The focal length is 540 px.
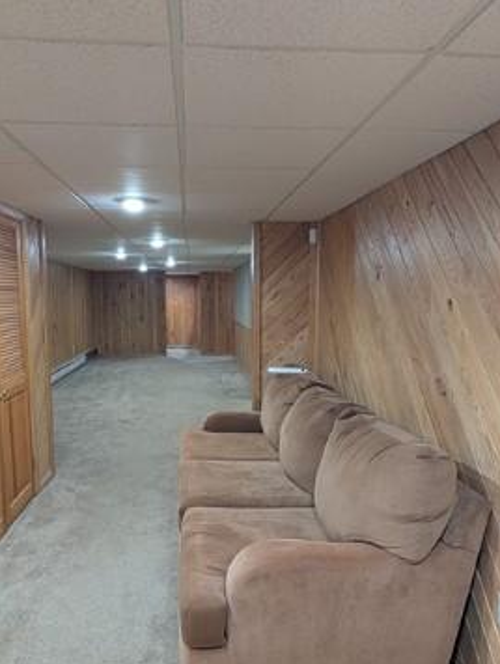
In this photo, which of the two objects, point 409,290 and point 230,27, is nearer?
point 230,27

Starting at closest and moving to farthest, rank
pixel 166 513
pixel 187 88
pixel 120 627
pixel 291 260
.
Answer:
pixel 187 88, pixel 120 627, pixel 166 513, pixel 291 260

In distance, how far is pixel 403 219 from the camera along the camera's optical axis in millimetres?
2815

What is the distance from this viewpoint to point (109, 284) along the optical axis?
12471 millimetres

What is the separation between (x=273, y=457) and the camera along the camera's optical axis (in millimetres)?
3495

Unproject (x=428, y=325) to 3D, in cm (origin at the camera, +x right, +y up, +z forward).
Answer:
(81, 1, 248)

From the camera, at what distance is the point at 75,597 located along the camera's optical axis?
8.62 ft

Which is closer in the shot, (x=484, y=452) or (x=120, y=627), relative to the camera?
(x=484, y=452)

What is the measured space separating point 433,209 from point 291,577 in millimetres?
1679

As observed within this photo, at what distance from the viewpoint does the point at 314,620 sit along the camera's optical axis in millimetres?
1807

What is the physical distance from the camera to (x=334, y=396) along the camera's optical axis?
3.39 meters

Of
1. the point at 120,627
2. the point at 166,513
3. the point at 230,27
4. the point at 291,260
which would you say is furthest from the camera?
the point at 291,260

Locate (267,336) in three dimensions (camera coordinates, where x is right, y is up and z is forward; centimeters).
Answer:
(15, -8, 497)

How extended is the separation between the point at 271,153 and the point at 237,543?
5.53ft

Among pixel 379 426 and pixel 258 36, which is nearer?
pixel 258 36

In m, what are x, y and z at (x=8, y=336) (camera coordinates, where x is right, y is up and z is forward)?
(-1.62, -0.06, 3.55)

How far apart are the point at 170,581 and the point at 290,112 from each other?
92.8 inches

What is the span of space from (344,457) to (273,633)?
0.80 meters

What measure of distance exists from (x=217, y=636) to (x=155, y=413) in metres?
5.05

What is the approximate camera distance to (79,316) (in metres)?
10.7

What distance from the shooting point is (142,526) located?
3.48m

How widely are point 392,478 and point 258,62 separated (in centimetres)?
140

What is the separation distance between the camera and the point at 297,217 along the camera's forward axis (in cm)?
448
